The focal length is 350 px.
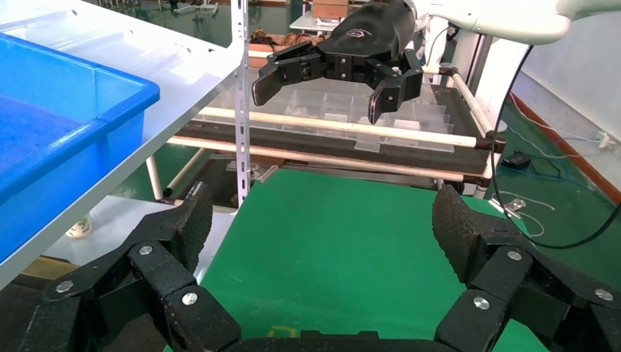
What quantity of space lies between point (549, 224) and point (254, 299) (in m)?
2.136

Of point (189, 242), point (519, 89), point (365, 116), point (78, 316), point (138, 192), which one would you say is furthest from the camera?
point (519, 89)

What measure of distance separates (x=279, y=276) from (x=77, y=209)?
35.2 cm

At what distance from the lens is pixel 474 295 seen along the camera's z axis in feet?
0.287

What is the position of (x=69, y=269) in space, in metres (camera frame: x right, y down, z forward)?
(-0.449, 0.175, 0.633)

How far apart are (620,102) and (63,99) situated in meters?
3.000

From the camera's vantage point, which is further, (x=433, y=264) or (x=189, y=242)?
(x=433, y=264)

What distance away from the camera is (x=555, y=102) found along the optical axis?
286.4 centimetres

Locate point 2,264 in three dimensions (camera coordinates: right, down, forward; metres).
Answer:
(-0.202, 0.058, 0.222)

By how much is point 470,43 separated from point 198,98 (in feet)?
5.599

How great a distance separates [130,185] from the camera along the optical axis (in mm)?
1697

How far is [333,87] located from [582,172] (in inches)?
90.15

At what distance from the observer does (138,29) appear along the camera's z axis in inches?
23.38

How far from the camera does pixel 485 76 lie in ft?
5.409

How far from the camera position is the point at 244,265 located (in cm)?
58.6

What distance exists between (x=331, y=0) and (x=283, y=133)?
2558 millimetres

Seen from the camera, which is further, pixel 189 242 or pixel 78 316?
pixel 189 242

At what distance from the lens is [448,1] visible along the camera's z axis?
0.498m

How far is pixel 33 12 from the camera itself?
1.845 ft

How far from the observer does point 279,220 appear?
687 millimetres

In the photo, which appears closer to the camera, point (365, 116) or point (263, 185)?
point (263, 185)

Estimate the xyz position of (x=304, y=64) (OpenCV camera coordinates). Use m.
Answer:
(-0.006, -0.106, 0.329)

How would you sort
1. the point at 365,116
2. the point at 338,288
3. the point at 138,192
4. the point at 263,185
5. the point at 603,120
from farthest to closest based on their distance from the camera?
the point at 603,120
the point at 138,192
the point at 365,116
the point at 263,185
the point at 338,288
